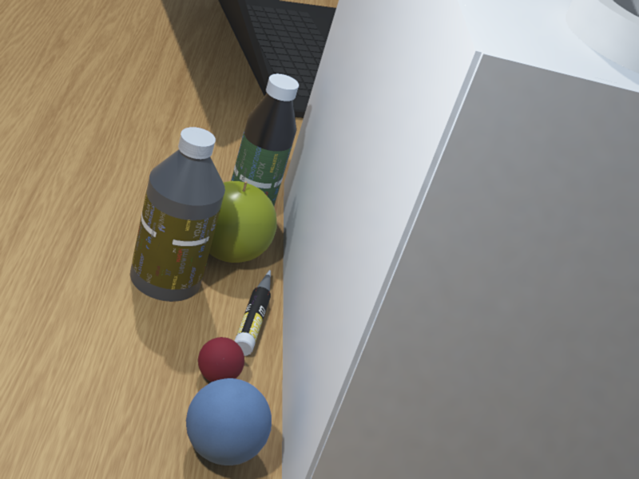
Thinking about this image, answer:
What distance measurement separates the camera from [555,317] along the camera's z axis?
60.3 centimetres

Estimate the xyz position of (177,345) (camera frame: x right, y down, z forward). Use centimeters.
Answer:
(-12.5, 9.4, 86.2)

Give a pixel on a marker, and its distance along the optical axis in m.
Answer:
[254,315], 0.893 m

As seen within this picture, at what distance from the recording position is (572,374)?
632 mm

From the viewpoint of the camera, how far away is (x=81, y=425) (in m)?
0.76

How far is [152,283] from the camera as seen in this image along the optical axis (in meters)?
0.89

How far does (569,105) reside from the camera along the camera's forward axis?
51.5 cm

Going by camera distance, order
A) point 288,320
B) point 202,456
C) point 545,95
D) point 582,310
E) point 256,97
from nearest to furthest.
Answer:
point 545,95 → point 582,310 → point 202,456 → point 288,320 → point 256,97

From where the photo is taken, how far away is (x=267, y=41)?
4.527 feet

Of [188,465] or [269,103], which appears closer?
[188,465]

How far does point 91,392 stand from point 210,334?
0.435 feet

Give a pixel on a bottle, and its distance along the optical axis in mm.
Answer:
[178, 220], 850 mm

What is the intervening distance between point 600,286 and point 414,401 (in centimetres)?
14.3

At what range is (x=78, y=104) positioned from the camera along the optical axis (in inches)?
44.71

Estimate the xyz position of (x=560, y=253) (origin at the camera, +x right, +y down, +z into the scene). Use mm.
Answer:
(142, 8, 573)

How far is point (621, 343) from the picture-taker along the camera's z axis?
2.025 feet

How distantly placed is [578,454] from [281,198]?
51.1 cm

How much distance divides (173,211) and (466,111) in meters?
0.39
